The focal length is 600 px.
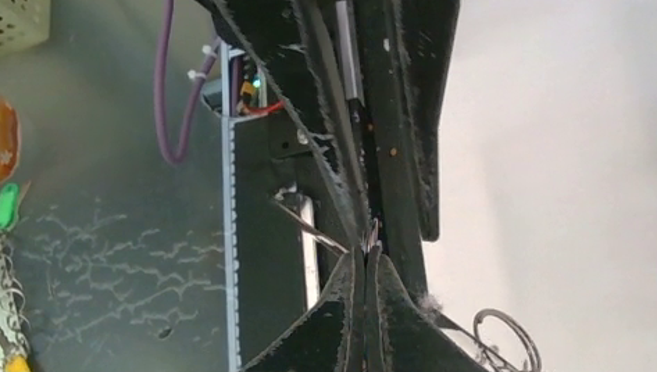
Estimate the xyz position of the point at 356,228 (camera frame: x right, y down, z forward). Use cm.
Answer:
(0.8, 1.2, 16.6)

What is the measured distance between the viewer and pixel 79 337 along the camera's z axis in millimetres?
532

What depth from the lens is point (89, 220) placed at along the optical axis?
57.1 centimetres

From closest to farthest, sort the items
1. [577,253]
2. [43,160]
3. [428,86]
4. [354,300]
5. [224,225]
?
[354,300]
[428,86]
[577,253]
[224,225]
[43,160]

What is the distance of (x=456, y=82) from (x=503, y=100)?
43 mm

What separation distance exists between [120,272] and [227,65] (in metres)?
0.21

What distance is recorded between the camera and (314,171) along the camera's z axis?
1.639ft

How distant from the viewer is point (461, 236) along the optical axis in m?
0.44

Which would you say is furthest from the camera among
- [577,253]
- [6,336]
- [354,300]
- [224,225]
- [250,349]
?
[6,336]

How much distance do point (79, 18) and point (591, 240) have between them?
1.865ft

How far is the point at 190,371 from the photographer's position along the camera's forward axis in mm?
482

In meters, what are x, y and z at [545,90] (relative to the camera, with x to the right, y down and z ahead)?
(0.169, -0.074, 0.455)

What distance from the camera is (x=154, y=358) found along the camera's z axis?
498 mm

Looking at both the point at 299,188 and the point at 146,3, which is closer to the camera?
the point at 299,188

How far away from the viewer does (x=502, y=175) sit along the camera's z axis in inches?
17.56

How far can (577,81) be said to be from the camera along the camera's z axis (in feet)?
1.47

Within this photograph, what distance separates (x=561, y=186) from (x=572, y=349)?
0.380 feet

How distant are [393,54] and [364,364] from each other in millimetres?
81

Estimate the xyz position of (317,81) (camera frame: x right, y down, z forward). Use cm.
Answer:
(-0.2, -2.5, 14.6)

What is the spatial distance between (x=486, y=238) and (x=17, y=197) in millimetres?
459

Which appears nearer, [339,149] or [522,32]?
[339,149]

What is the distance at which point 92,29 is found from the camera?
658 mm
